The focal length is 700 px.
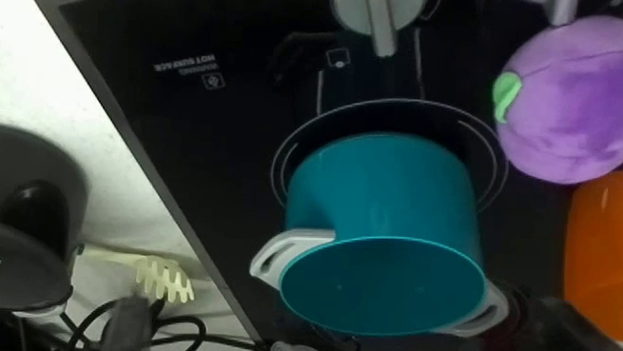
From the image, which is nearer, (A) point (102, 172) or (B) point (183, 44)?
(B) point (183, 44)

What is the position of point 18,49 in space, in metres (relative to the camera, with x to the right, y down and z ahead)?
(-0.163, -0.071, 0.375)

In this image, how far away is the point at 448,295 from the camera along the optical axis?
420 millimetres

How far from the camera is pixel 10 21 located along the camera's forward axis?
360 mm

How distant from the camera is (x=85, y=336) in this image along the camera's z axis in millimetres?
631

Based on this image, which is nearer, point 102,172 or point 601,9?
point 601,9

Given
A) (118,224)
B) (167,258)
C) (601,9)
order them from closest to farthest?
(601,9) < (118,224) < (167,258)

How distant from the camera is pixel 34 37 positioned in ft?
1.207

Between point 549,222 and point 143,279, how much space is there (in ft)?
0.995

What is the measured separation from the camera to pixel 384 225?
14.13 inches

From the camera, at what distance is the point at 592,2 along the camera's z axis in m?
0.350

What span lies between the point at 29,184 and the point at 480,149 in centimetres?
27.1

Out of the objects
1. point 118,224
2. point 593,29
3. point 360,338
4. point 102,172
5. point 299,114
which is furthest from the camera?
point 360,338

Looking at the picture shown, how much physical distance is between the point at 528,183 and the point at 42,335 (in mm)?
470

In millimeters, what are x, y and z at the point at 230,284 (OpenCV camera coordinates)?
(-67, 90, 569)

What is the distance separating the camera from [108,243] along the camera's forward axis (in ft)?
1.740

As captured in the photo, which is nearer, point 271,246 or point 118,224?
point 271,246

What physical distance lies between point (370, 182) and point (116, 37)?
155mm

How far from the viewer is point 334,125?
0.415 metres

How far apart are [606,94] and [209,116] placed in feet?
0.671

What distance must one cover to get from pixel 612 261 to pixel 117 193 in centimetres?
30.8

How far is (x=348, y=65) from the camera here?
1.247 ft

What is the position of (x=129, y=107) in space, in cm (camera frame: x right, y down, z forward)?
(-10.8, -4.0, 40.7)
